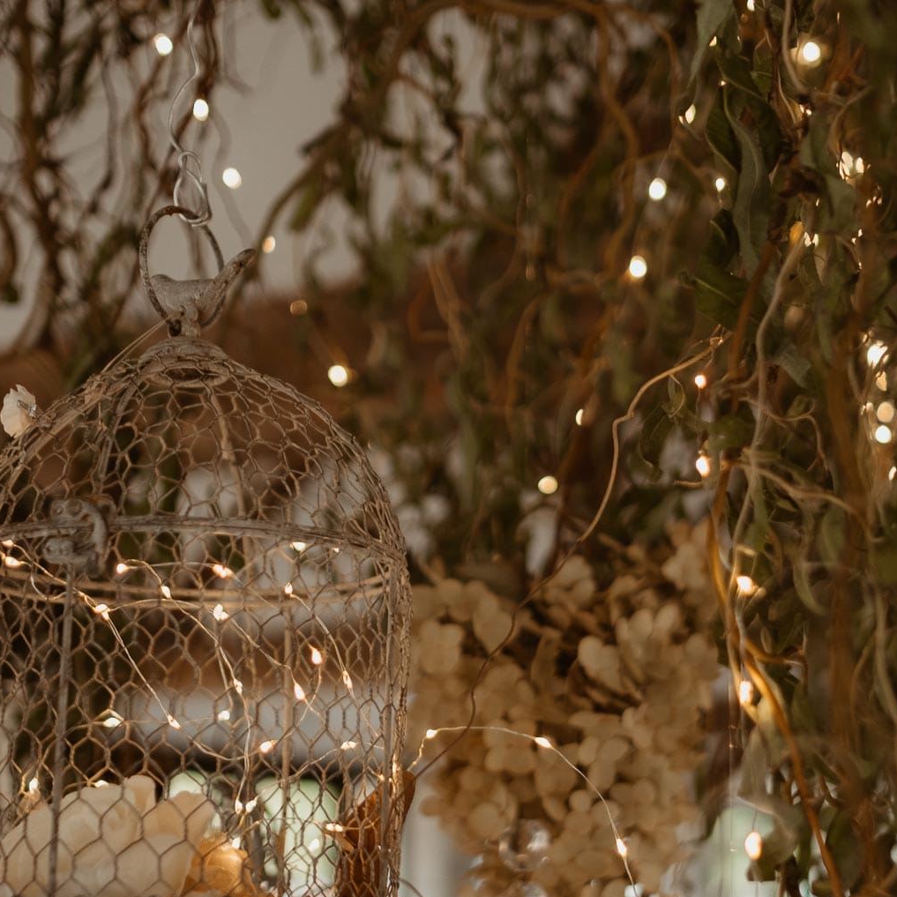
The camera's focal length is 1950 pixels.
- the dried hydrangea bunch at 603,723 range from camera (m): 1.039
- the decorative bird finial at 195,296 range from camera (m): 0.909
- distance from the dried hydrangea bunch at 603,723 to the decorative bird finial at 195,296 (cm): 31.6
